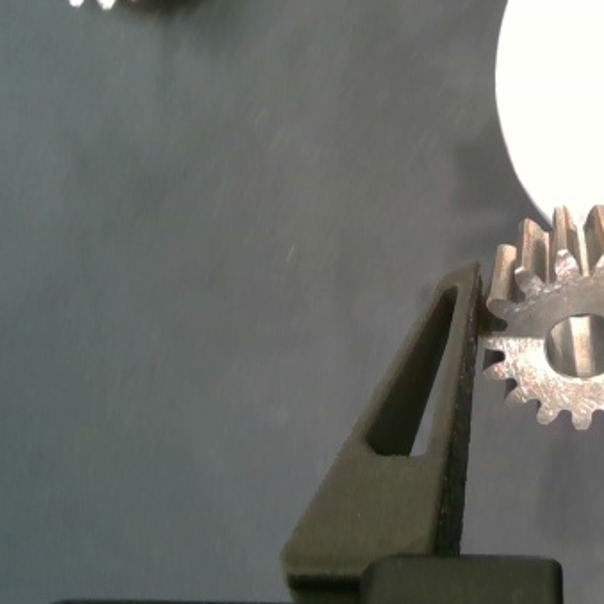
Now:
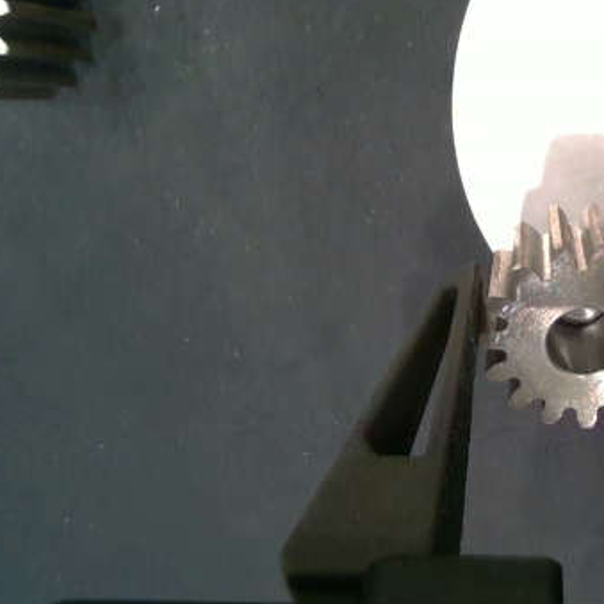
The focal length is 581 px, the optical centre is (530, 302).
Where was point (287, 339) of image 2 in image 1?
[339, 242]
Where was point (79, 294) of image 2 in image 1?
[162, 191]
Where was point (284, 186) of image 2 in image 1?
[353, 107]
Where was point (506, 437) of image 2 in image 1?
hidden
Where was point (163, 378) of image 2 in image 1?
[224, 271]
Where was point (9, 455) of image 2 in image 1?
[74, 337]
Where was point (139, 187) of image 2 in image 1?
[230, 100]
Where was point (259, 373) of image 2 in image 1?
[310, 271]
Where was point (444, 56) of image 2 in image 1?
[496, 11]
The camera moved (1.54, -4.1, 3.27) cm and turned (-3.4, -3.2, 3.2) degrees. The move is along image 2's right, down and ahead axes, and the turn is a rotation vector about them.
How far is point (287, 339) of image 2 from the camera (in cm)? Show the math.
Same point in image 1: (339, 242)
Lens distortion: small
Corrected for the turn = (339, 242) rotated by (3.4, 3.2, -3.2) degrees = (369, 218)
Shift in y = 218 - 339 = -121 px
Pixels from centre = 218 - 302 = -84 px
Depth = (focal length * move down - pixels from centre * move ahead) / shift = (581 * (-4.1) - (-84) * 3.27) / (-121) = (-2382.1 - (-274.68)) / (-121) = -2107.42 / (-121) = 17.4 cm
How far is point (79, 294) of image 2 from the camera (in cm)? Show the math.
Same point in image 1: (162, 191)
Lens distortion: too large to triangulate
Depth ~ 16.9 cm
